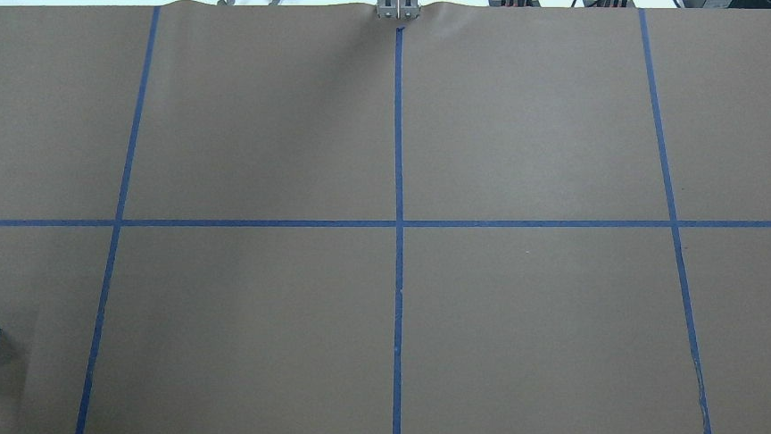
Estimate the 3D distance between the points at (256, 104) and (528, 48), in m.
0.45
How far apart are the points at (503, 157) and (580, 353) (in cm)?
31.6
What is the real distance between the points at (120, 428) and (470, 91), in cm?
70.0
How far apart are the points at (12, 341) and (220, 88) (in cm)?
47.5
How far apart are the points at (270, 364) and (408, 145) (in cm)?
38.7
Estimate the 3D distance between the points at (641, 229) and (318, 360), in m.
0.49
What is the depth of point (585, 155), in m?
0.94
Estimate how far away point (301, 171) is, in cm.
93.1
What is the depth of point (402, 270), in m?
0.87
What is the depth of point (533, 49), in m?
1.02
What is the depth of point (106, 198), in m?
0.91
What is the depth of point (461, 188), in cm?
92.6
